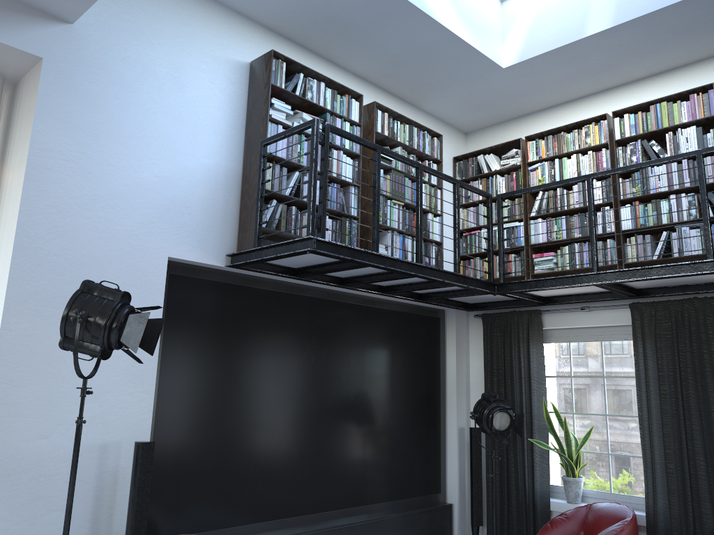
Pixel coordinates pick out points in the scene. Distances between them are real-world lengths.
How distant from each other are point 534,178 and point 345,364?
105 inches

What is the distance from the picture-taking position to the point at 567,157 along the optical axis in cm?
612

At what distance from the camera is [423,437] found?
241 inches

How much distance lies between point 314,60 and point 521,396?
3.77 metres

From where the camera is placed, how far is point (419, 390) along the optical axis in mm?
6182

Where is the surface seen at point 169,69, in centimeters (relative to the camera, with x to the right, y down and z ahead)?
(-136, -126, 449)

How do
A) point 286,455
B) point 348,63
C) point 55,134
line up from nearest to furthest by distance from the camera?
point 55,134
point 286,455
point 348,63

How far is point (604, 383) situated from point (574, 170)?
2.03m

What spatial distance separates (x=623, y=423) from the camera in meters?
5.59

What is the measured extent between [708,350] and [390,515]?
303cm

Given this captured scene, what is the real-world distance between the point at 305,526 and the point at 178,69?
12.1 feet

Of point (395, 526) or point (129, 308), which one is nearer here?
point (129, 308)

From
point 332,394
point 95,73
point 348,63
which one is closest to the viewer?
point 95,73

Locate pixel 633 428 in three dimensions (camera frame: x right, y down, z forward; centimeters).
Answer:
(247, 166, 552)

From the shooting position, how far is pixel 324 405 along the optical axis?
17.2 feet

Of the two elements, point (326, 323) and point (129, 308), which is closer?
point (129, 308)

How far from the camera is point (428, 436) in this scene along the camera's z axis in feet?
20.3

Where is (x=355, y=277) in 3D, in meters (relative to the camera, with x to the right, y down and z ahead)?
(-0.01, 0.30, 5.26)

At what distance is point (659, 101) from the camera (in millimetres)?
5510

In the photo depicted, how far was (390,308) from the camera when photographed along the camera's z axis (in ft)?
19.8

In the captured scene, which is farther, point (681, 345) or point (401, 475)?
point (401, 475)

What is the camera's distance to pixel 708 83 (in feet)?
18.0

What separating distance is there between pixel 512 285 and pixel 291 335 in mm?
1974
